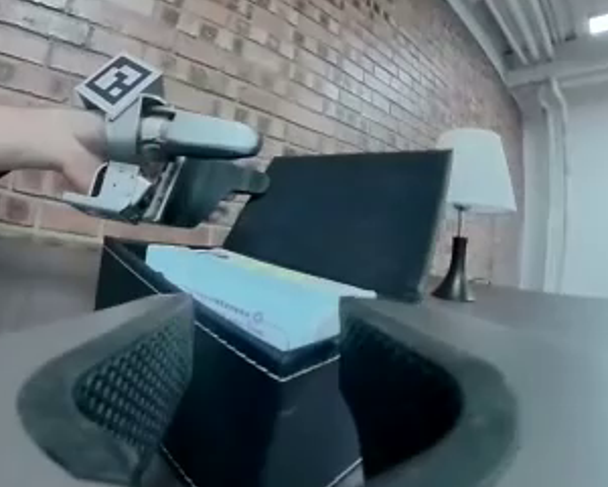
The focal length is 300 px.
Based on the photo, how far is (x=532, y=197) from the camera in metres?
2.839

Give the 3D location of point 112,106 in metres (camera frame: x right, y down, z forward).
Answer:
(-0.163, -0.109, 0.208)

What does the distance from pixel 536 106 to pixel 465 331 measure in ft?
12.569

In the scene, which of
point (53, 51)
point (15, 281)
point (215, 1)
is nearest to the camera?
point (15, 281)

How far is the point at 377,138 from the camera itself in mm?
1080

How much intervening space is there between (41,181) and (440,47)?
1.885 metres

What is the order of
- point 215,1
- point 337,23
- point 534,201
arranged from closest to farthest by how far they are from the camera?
point 215,1 → point 337,23 → point 534,201

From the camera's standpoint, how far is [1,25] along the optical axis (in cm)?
30.1

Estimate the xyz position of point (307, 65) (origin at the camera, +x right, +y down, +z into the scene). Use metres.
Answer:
(0.021, -0.524, 0.810)

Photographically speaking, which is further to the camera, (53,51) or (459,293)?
(459,293)

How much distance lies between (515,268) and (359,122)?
2.801 meters

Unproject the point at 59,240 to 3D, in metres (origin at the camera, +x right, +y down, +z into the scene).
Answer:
(-0.457, 0.021, 0.484)

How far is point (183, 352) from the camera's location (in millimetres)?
112

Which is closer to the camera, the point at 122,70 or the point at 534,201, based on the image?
the point at 122,70

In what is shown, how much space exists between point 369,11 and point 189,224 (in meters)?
1.188

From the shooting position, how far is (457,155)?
0.613m

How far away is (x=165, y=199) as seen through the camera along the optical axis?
0.908ft

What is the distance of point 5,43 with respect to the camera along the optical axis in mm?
319

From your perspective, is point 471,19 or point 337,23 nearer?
point 337,23

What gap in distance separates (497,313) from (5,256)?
2.729 ft

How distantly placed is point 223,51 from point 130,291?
0.677 metres

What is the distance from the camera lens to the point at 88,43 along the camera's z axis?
0.424 metres

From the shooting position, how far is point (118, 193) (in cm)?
22.2
